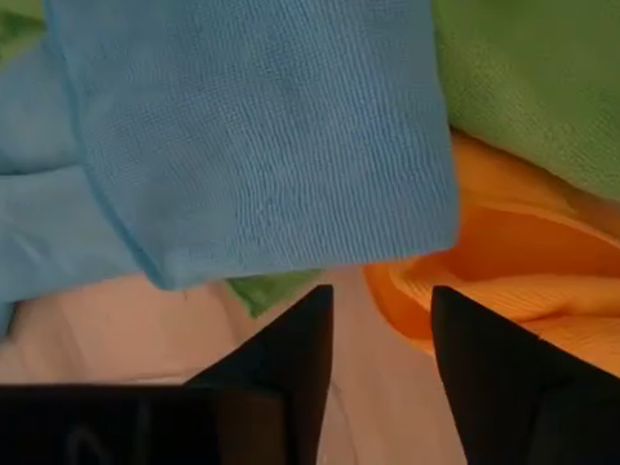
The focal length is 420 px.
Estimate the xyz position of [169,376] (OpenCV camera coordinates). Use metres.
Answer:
(-0.085, 0.088, 0.263)

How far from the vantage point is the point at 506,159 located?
15.4cm

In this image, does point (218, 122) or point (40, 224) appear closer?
point (218, 122)

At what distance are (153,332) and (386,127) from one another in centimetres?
19.7

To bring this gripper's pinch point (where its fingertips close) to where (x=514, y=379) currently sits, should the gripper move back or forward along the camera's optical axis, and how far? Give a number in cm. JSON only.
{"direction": "back", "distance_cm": 4.6}

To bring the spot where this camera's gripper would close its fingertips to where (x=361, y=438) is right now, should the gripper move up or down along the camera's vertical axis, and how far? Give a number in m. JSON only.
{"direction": "down", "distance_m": 0.095}

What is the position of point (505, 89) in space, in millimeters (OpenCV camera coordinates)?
(68, -49, 138)

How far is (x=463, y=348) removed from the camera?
3.17 inches

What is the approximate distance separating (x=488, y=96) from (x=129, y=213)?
0.464ft

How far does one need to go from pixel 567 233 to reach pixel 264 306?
0.489ft

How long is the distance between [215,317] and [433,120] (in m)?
0.169

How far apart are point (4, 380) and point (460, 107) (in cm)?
34.6

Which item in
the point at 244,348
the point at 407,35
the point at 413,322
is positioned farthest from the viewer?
the point at 413,322

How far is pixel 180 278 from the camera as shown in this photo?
0.606ft

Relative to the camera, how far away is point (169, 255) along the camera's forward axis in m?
0.179

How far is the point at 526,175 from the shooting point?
0.153 metres

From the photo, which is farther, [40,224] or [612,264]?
[40,224]

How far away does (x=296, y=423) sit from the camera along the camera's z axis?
0.203 ft

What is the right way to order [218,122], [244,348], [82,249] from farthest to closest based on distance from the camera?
[82,249] → [218,122] → [244,348]

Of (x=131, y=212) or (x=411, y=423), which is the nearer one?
(x=131, y=212)

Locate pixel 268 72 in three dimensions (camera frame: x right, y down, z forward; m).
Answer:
(-0.014, -0.054, 0.144)

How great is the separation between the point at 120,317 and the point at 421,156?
0.705ft

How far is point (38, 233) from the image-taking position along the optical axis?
23.8 centimetres

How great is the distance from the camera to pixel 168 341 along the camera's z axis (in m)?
0.258

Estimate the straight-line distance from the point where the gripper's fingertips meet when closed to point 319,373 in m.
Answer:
0.033

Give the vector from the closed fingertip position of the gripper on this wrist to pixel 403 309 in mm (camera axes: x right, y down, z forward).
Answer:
(22, 15, 80)

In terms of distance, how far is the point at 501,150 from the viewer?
0.504ft
